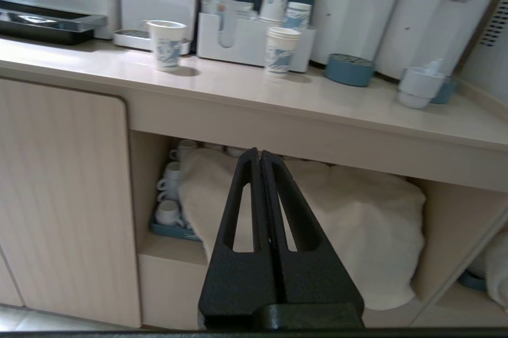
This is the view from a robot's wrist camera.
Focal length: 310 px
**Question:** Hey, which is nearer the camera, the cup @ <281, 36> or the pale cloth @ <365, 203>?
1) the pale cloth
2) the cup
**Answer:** 2)

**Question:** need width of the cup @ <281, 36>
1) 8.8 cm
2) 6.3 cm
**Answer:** 2)

